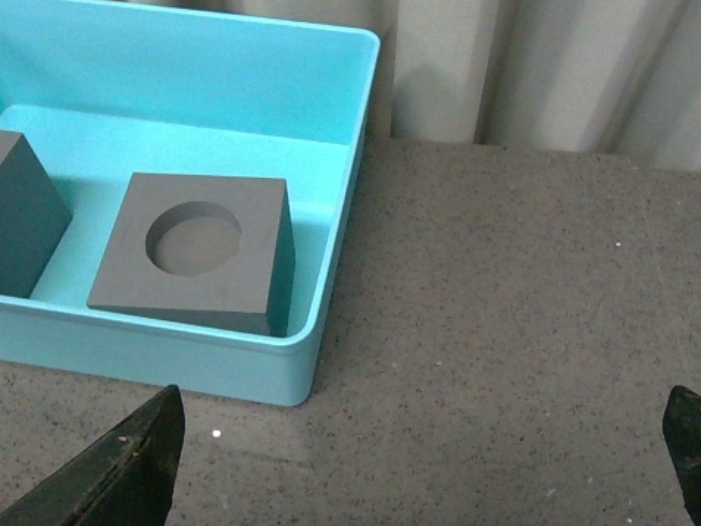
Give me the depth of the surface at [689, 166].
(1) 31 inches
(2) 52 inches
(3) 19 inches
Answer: 3
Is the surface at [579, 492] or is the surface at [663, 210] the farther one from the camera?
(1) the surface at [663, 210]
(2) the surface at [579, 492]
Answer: 1
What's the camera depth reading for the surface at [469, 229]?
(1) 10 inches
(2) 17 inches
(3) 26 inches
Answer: 2
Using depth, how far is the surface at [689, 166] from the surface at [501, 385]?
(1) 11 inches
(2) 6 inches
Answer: 1
